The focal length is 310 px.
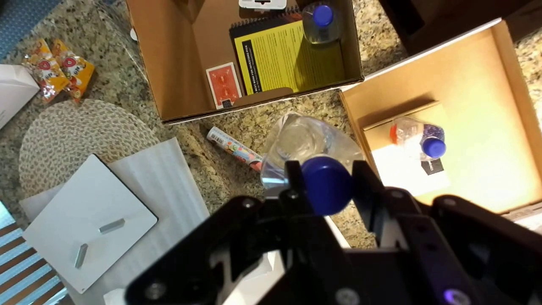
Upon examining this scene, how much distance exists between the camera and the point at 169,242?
678 mm

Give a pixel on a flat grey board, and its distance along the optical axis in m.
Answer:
[91, 224], 0.694 m

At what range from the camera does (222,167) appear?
28.21 inches

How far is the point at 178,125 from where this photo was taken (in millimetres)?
636

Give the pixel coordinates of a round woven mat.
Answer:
(84, 139)

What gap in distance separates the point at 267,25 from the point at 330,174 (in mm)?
573

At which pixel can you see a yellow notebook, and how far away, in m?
(275,55), 0.644 m

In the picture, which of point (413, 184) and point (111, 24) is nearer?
point (111, 24)

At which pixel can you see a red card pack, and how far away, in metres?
(225, 84), 0.695 metres

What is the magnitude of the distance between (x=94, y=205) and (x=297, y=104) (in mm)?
502

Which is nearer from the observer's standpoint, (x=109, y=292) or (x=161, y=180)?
(x=161, y=180)

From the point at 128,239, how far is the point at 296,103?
0.480 meters

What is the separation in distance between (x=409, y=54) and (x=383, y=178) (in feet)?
0.876

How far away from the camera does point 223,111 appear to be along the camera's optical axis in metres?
0.465

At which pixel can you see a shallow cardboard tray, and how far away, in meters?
(486, 106), 0.644 meters

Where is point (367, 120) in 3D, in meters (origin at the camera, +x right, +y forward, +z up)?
(0.208, 0.685, 0.072)

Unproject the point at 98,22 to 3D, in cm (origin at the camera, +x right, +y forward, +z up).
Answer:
(-34.5, 61.3, 25.8)

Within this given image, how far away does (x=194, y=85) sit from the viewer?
0.646 metres

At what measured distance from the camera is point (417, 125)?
549 mm

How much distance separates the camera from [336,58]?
62.7 centimetres

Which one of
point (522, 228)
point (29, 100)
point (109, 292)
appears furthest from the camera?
point (109, 292)

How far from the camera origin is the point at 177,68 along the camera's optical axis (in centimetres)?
58.0
